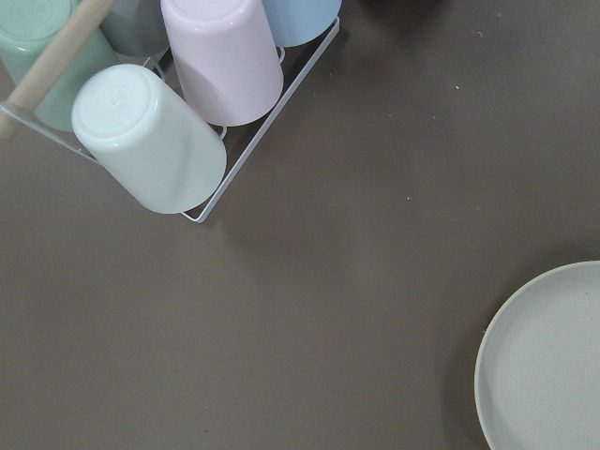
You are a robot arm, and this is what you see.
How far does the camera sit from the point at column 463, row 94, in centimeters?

roughly 39.5 centimeters

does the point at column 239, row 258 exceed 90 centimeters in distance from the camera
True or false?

false

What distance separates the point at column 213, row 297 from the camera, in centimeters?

roughly 39.1 centimeters

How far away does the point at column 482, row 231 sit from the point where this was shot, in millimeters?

roughly 379 millimeters

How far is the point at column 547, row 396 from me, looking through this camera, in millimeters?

roughly 358 millimeters

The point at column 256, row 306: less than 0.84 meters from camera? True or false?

true

